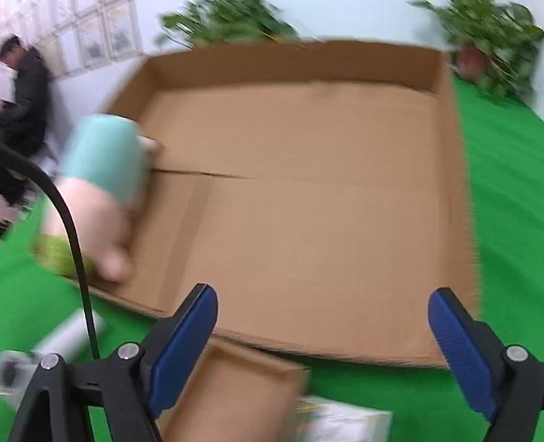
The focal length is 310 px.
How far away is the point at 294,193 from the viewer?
325mm

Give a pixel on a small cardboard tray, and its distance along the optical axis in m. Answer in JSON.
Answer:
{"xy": [229, 417], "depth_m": 0.190}

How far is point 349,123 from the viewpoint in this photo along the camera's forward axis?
0.349 metres

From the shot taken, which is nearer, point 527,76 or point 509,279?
point 509,279

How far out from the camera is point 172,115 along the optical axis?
429mm

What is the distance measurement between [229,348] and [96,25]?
6.511ft

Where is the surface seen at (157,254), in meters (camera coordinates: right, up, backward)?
(-0.131, -0.039, -0.330)

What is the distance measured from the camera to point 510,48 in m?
0.591

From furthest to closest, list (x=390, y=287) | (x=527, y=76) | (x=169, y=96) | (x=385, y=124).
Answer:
(x=527, y=76), (x=169, y=96), (x=385, y=124), (x=390, y=287)

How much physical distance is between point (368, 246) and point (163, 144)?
305mm

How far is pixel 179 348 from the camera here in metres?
0.084

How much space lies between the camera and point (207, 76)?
43.0 centimetres

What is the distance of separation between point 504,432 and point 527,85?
1058 mm

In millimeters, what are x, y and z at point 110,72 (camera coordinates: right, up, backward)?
(-1039, 878, -1542)

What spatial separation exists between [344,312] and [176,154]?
288mm

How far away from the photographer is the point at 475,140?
19.14 inches

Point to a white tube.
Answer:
[65, 338]

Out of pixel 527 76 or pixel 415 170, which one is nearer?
pixel 415 170

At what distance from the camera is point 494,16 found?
59.7cm
